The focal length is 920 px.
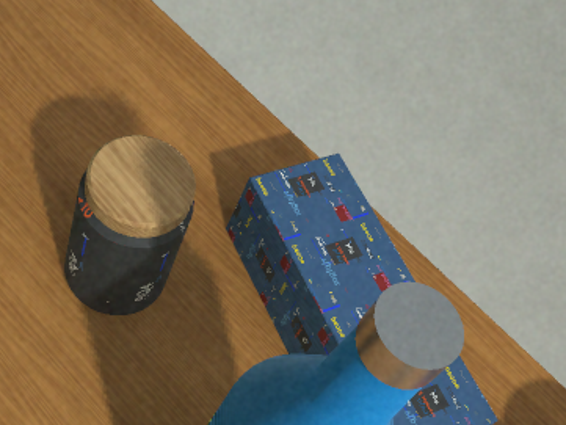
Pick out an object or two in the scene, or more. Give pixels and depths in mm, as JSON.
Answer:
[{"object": "jar", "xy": [129, 223], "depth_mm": 501}]

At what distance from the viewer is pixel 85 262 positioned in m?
0.549

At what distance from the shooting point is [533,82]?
86.06 inches

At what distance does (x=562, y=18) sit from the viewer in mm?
2339

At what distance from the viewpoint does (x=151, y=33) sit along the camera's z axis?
73.1 centimetres

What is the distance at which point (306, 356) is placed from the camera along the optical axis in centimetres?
37.7
